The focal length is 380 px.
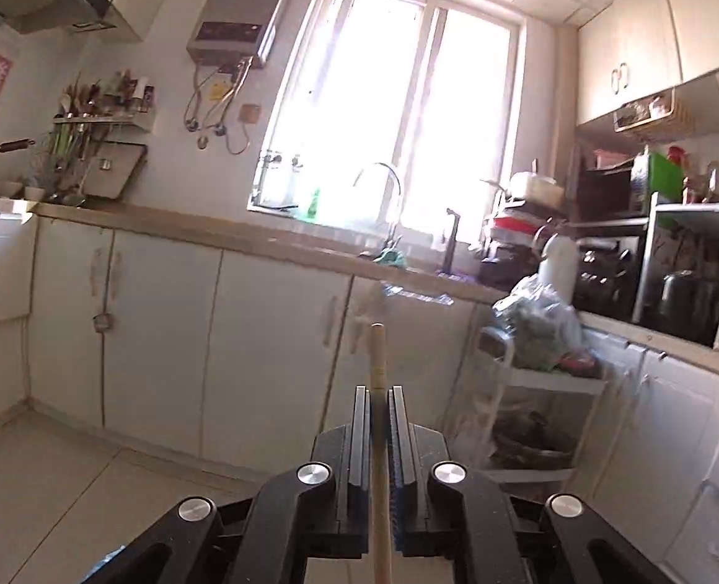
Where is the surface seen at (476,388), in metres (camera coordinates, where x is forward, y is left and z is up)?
(0.984, -0.320, -0.262)

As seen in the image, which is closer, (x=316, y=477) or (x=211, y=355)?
(x=316, y=477)

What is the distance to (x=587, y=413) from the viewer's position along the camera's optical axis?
0.924 metres

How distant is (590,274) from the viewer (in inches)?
50.36

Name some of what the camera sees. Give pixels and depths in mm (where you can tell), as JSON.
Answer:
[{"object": "cabinets", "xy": [176, 333], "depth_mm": 1024}, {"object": "stick", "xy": [378, 371]}]

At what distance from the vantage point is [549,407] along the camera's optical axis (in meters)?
1.098

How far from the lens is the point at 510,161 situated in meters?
1.610

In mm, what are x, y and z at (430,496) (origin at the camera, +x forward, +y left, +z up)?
(71, -15, -43)

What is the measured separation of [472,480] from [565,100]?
201.1 centimetres

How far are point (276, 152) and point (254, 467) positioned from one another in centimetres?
124.9

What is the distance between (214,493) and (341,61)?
1874 millimetres

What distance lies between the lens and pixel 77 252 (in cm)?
95.8

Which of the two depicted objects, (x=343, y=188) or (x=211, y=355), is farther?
(x=343, y=188)

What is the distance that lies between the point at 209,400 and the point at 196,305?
0.288 meters

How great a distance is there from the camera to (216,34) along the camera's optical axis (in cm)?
126.4

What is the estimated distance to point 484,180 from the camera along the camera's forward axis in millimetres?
1522

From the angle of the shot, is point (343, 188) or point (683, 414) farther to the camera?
point (343, 188)

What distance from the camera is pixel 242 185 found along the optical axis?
1517 mm
